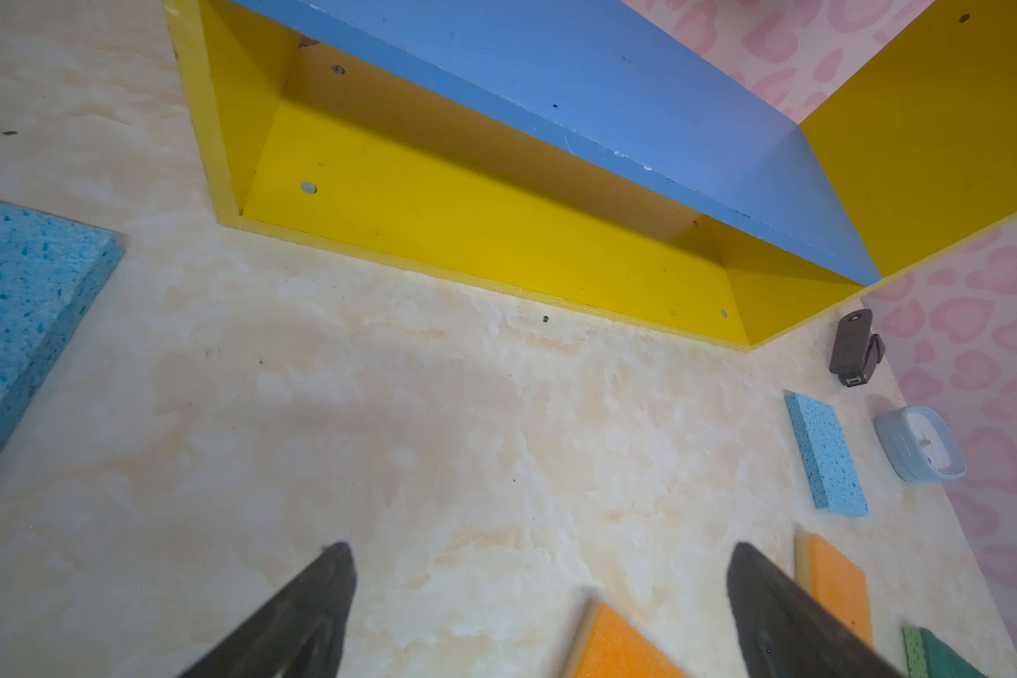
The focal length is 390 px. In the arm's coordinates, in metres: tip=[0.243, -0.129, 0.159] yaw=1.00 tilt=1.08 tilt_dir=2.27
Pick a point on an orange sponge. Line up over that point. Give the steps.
Orange sponge: at (615, 659)
Where the gripper would land: (399, 581)
Gap right in the picture: about 0.125 m
Gap up in the picture: about -0.037 m
Picture right, in the arm's axes = (cos(yaw), sin(yaw)) = (cos(1.00), sin(1.00)) = (0.540, 0.841)
Picture up, in the arm's axes = (-sin(yaw), cos(yaw)) = (-0.841, 0.540)
Move = gap right * picture right + gap up * picture up = 0.125 * (0.540, 0.841) + (-0.037) * (-0.841, 0.540) = (0.099, 0.085) m
Target = tip + move = (0.243, -0.129) + (0.099, 0.085) = (0.342, -0.044) m
Distance to move = sqrt(0.099^2 + 0.085^2) = 0.130 m
Lined up already (within 0.02 m)? 0.130 >= 0.02, so no
